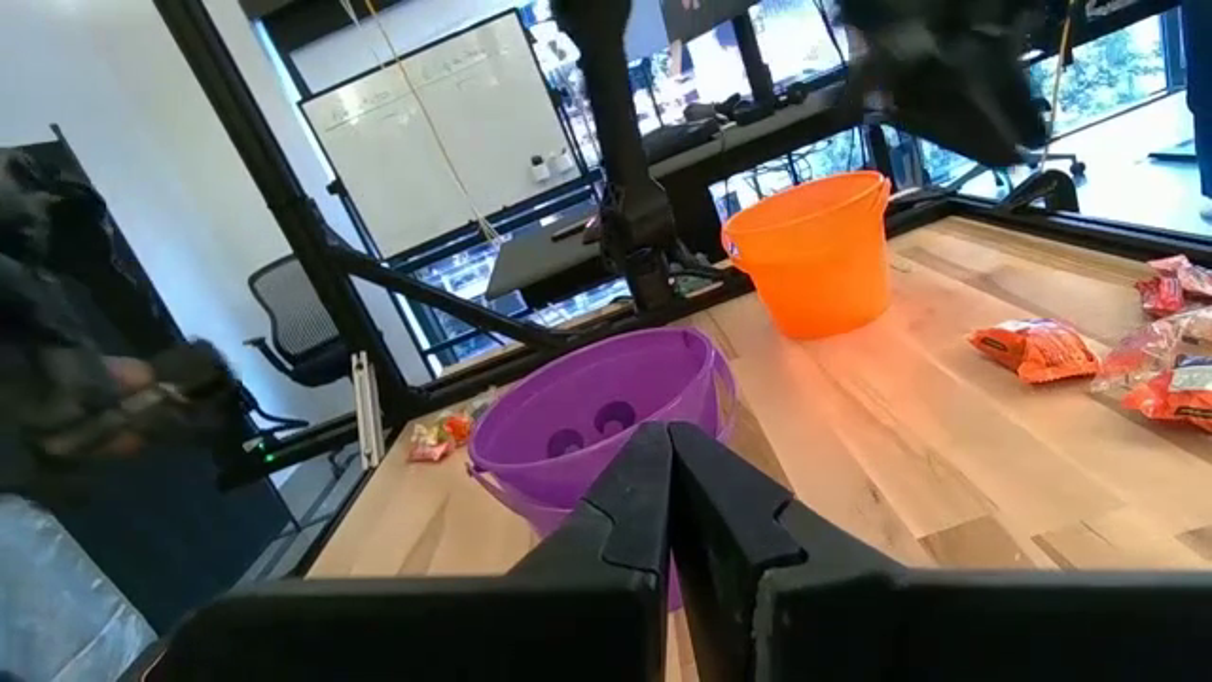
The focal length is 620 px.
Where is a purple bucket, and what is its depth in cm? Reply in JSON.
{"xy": [557, 427], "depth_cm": 40.9}
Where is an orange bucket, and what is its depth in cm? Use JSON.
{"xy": [805, 243], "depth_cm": 51.6}
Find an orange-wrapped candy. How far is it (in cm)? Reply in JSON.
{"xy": [1036, 347], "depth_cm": 38.6}
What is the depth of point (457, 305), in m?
0.757
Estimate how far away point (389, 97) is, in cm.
325.2
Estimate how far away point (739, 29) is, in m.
1.452
